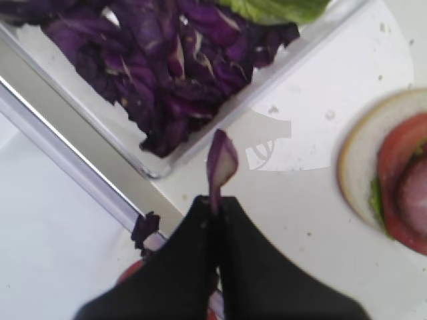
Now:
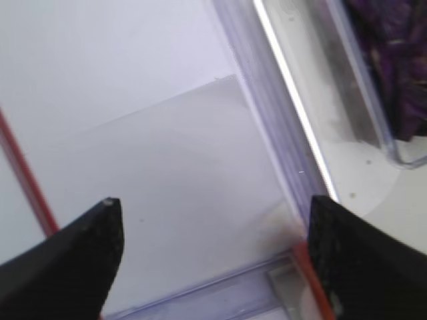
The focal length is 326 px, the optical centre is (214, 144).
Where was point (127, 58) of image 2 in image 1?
out of view
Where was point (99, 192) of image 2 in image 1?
out of view
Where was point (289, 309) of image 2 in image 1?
out of view
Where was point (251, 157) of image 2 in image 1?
[71, 205]
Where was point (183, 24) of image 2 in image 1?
out of view
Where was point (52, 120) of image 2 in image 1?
out of view
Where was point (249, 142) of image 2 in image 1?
[61, 193]
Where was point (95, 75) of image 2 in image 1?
out of view
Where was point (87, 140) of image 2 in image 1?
out of view
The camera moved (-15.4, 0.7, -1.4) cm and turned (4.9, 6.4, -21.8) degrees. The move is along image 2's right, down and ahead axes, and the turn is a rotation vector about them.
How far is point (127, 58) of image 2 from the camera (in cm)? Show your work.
In image 1: out of view, so can't triangulate
Depth ~ 20.6 cm
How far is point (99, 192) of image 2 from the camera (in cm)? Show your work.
In image 1: out of view, so can't triangulate
Depth ~ 21.9 cm
